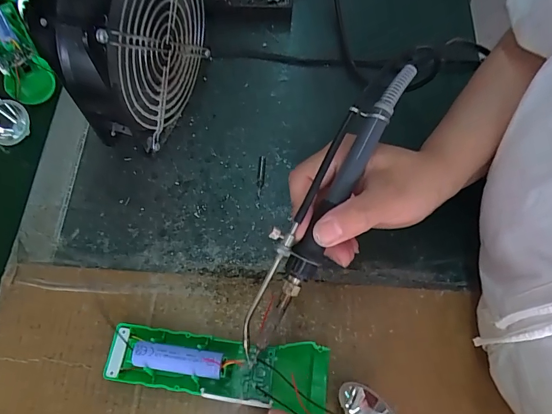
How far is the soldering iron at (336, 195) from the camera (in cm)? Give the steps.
Edge pixels: (402, 67), (250, 361)
Physical size across the view ≈ 20.9 cm
Size in the image = √((402 - 250)² + (361 - 67)²) = 331 px
Focal length ≈ 380 px
Depth = focal length × physical size / size in the image = 380 × 20.9 / 331 = 24.0 cm
